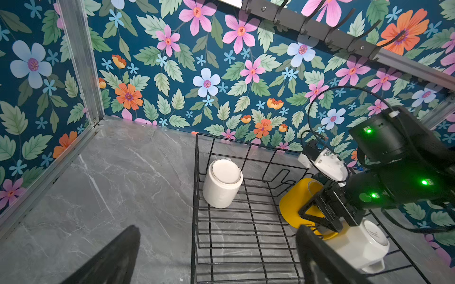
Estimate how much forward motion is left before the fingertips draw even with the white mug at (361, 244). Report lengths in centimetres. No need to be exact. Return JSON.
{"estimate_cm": 13}
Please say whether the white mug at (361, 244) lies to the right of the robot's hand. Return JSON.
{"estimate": true}
